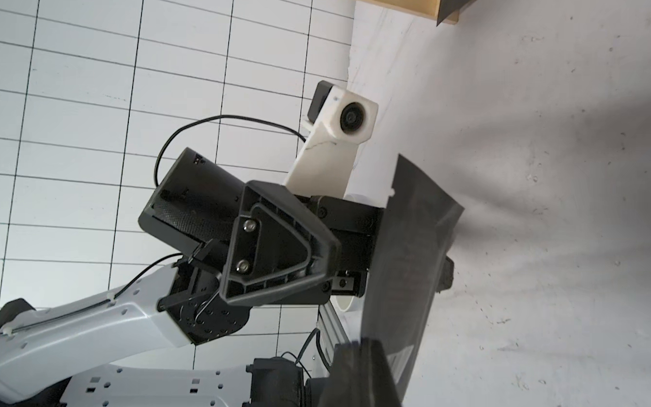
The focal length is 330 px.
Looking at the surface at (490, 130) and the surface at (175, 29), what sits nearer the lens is the surface at (490, 130).
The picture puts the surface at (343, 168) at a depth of 222 millimeters.
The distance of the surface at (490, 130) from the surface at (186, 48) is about 668 millimeters.
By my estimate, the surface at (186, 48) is 689 millimeters from the camera.
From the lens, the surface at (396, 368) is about 116 millimeters away.
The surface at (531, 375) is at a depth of 182 millimeters.
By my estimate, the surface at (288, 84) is 733 millimeters from the camera.
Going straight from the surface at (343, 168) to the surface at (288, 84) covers 568 millimeters.
